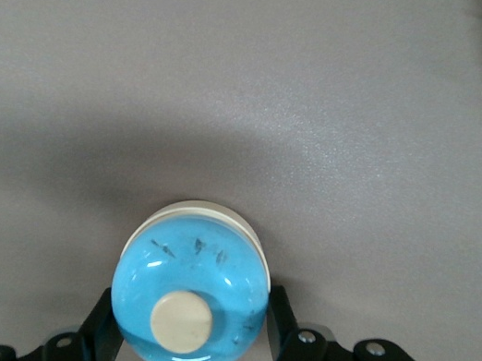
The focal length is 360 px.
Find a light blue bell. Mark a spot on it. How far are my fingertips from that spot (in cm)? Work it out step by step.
Where the fingertips would meet: at (194, 302), depth ~ 16.4 cm
Light blue bell: at (189, 294), depth ~ 11.2 cm
Forward = object depth - fingertip depth = 11.2 - 16.4 = -5.2 cm
Right of the fingertips ~ 0.2 cm
Down from the fingertips ~ -2.1 cm
Total distance = sqrt(forward**2 + right**2 + down**2) = sqrt((-5.2)**2 + 0.2**2 + (-2.1)**2) = 5.6 cm
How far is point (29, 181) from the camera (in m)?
0.153
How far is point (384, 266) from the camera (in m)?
0.155
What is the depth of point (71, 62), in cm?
15.0
